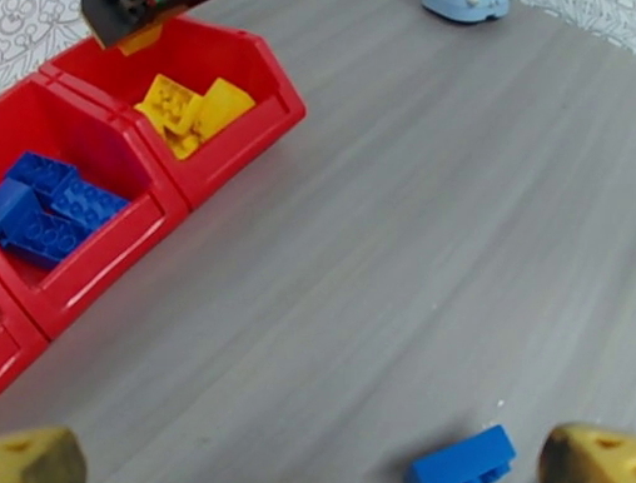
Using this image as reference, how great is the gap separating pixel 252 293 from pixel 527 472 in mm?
192

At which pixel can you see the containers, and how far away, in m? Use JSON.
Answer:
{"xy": [94, 274], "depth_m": 0.285}

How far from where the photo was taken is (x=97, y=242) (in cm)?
28.8

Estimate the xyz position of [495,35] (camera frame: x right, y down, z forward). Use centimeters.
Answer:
(19.1, -21.6, 50.3)

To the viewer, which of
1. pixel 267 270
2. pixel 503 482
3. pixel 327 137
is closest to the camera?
pixel 503 482

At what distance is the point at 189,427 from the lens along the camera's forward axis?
10.38 inches

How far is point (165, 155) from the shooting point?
0.310 m

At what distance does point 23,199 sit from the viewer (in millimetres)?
325

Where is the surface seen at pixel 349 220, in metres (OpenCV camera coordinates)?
(0.021, -0.014, 0.350)

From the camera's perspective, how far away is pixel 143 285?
32.1cm

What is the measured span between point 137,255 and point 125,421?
0.100m

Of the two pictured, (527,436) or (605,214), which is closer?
(527,436)

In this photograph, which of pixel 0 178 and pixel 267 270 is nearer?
pixel 267 270

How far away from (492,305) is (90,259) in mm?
240

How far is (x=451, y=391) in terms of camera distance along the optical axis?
10.74 inches

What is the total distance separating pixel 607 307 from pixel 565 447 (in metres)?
0.254

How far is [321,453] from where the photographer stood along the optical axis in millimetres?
254

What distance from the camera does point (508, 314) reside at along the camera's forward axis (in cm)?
30.1
